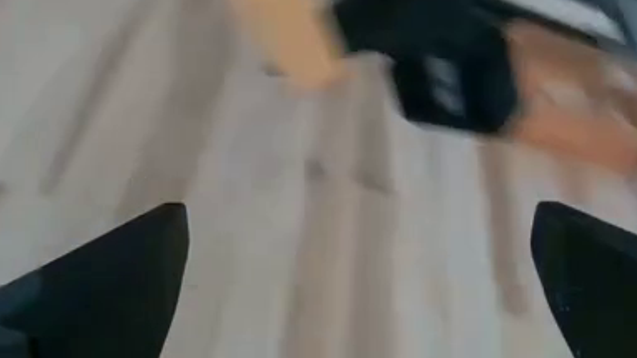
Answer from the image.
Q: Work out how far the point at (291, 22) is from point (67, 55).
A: 358 mm
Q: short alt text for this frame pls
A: Blurry wrist-cam view over wood-grain surface
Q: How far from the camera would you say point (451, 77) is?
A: 237 mm
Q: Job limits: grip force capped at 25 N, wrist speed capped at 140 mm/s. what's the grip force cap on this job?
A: The grip force is capped at 25 N.
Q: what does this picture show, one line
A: A motion-blurred gripper camera view of a light wood-grain surface, with black and tan-orange shapes near the top and dark gripper fingers at the lower sides.
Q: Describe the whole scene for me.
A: The view is blurry and looks onto a pale wood-grain surface with darker streaks and a few knots. Two dark gripper fingers come in from the lower left and lower right. Near the top there's a blurred black shape, with a tan piece to its left and an orange-brown area to its right.
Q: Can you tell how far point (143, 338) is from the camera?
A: 88 mm
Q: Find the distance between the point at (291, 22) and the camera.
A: 159 mm
